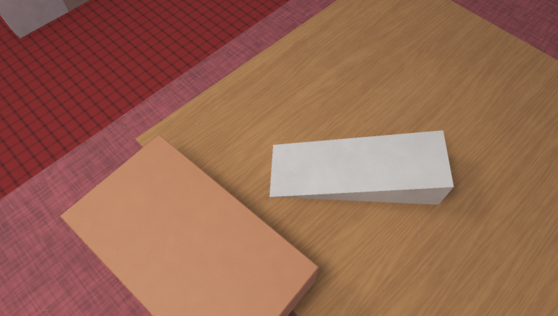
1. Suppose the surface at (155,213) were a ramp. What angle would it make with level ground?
0°
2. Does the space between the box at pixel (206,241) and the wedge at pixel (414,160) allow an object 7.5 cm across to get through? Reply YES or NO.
NO
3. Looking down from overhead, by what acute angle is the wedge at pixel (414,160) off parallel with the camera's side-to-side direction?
3°
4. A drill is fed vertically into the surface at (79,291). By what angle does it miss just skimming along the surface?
90°
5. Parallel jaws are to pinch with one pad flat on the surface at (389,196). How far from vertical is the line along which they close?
90°
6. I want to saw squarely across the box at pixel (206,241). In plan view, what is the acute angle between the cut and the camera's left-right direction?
48°
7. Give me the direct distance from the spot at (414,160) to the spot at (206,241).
21.1 cm
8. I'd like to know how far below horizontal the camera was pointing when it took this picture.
60°
